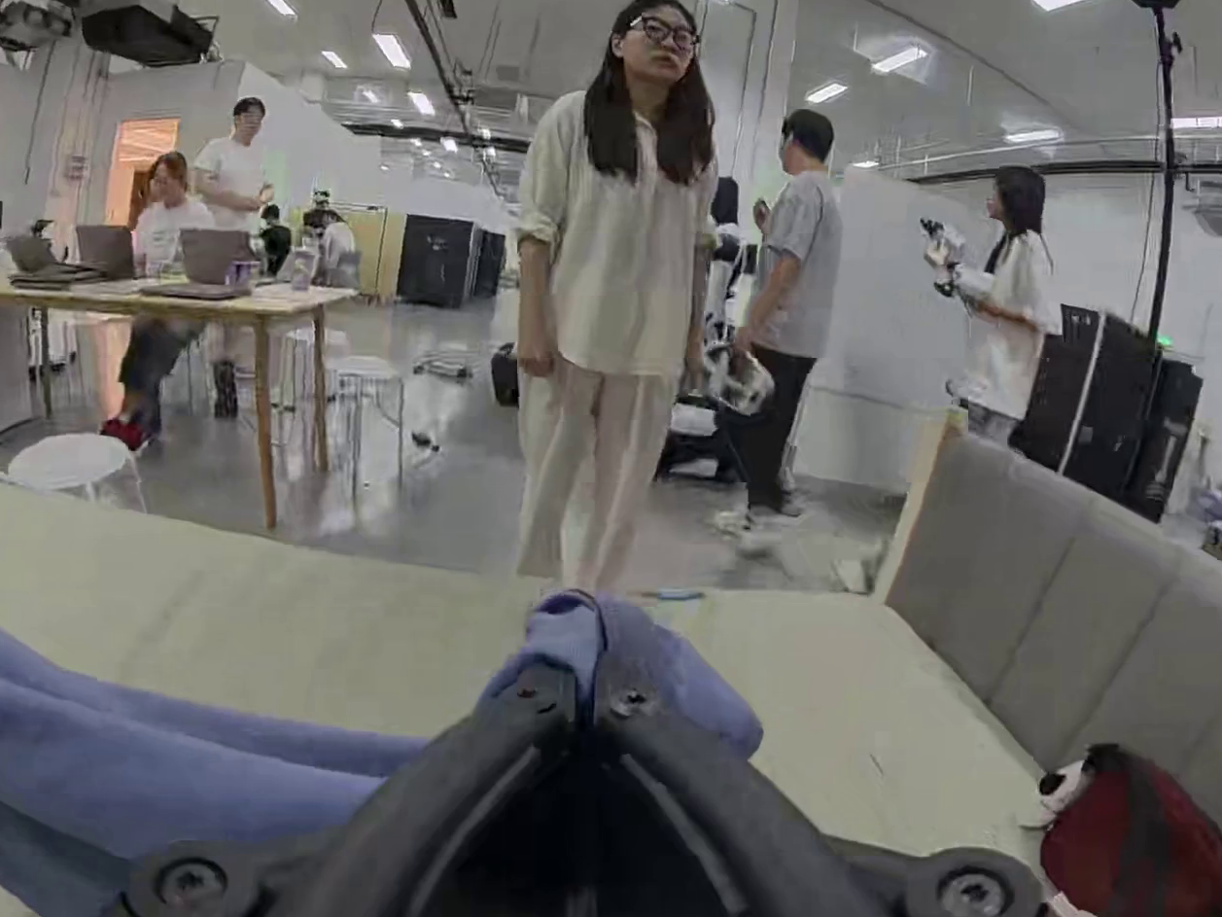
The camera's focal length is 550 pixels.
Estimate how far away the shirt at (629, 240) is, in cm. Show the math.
Real size ~ 40.0 cm
Endpoints: (519, 216), (696, 255)
Size in the image = sqrt((696 - 519)**2 + (255 - 216)**2) = 181 px
Distance from the camera = focal length * real size / size in the image = 550 * 40.0 / 181 = 121.5 cm
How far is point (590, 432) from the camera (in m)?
1.279
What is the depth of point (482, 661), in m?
0.638
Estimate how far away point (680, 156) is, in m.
1.094
